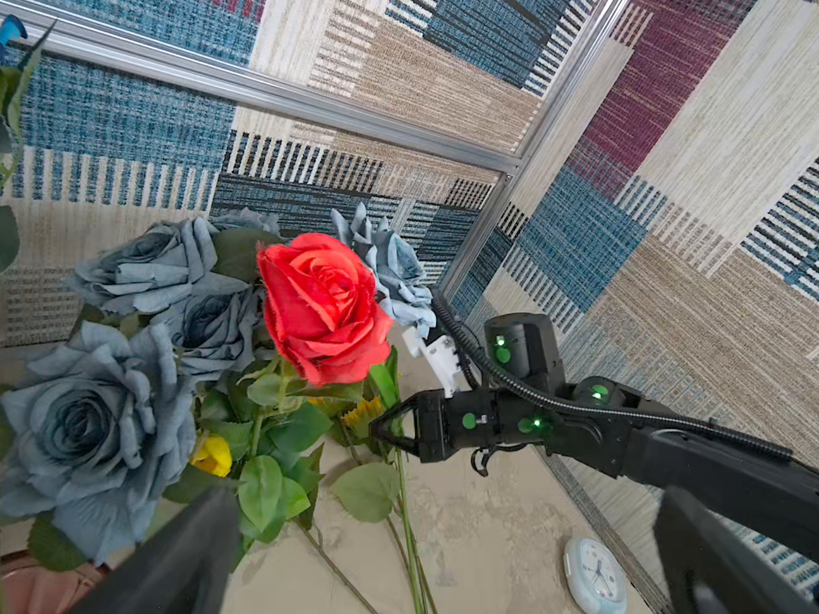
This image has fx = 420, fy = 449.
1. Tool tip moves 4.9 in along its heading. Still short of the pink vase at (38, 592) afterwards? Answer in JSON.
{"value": false}
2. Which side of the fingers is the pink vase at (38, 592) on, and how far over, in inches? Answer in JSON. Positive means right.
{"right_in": -9.6}
